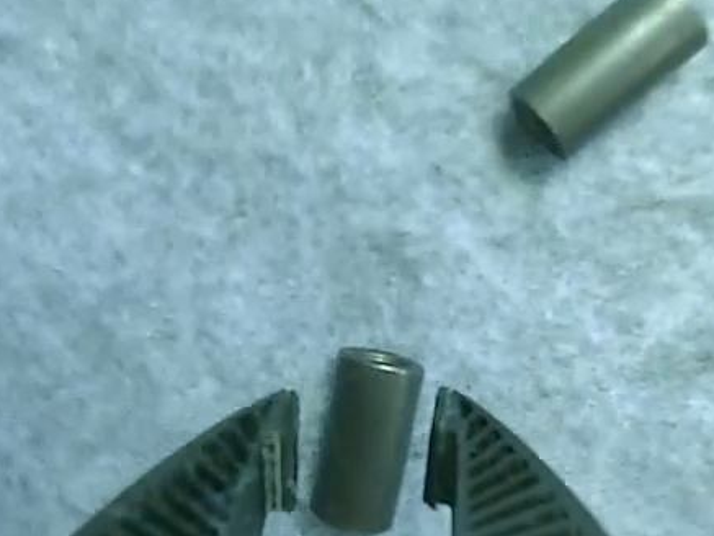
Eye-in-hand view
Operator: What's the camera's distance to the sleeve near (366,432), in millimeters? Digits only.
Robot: 146
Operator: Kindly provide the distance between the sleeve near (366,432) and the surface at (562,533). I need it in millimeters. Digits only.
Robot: 57
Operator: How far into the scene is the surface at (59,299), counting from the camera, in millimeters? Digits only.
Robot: 163
